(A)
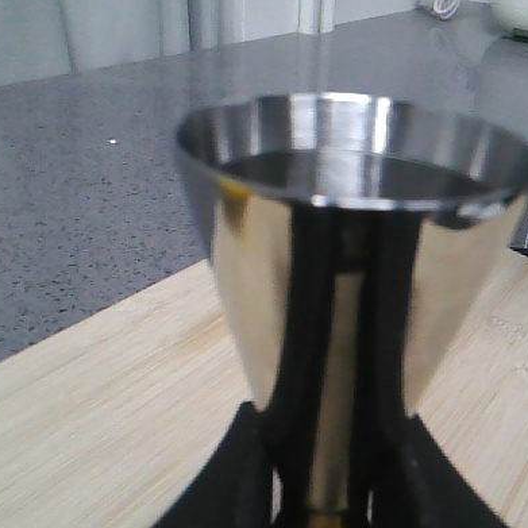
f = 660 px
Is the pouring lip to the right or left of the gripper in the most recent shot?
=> Right.
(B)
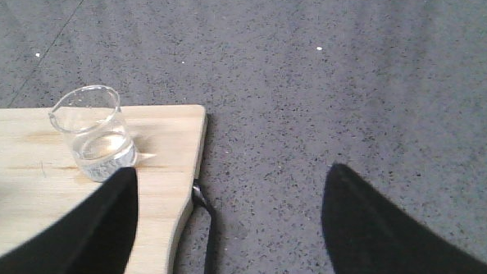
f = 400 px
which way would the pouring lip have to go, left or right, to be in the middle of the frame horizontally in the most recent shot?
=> Right.
